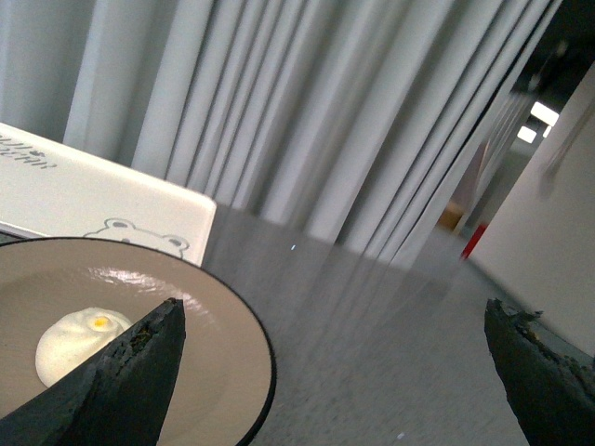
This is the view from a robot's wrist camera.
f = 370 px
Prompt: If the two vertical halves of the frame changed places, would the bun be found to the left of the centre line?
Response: no

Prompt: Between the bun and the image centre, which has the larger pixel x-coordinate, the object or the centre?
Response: the centre

